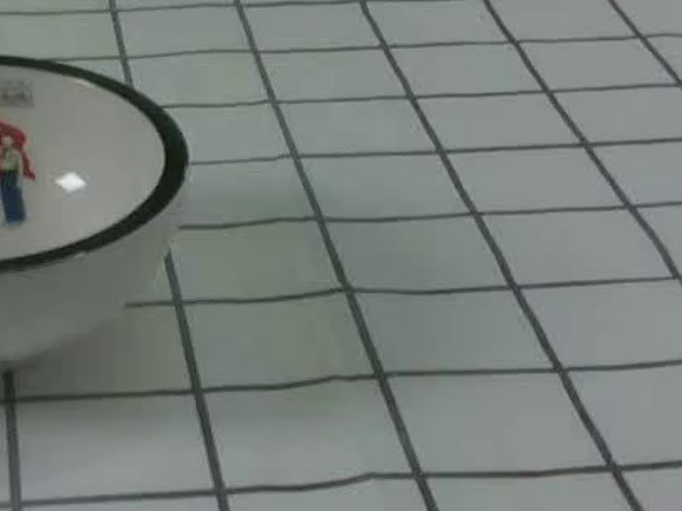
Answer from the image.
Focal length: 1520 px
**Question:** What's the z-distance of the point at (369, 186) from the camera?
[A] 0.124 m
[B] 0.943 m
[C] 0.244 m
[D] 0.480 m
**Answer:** [D] 0.480 m

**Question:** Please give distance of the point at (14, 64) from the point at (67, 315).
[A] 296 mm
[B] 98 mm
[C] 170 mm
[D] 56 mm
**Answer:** [B] 98 mm

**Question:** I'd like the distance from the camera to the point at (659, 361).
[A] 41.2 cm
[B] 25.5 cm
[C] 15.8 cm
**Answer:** [A] 41.2 cm

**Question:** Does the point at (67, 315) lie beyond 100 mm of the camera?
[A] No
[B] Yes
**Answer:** [B] Yes

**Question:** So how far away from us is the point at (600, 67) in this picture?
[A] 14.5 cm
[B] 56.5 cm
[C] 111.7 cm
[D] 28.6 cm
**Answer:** [B] 56.5 cm

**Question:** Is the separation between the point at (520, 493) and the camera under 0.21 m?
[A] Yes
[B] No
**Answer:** [B] No

